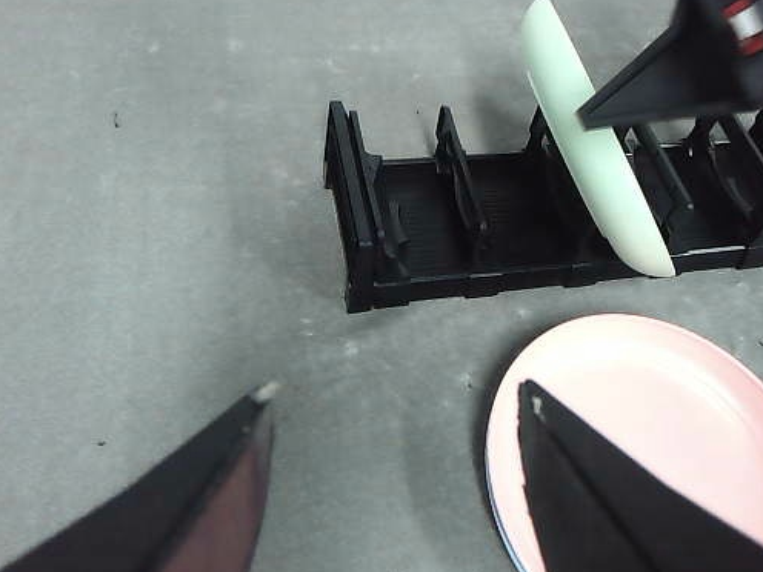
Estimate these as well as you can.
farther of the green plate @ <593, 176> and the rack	The rack.
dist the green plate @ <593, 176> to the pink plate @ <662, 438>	17.9 centimetres.
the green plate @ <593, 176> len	17.2 centimetres.
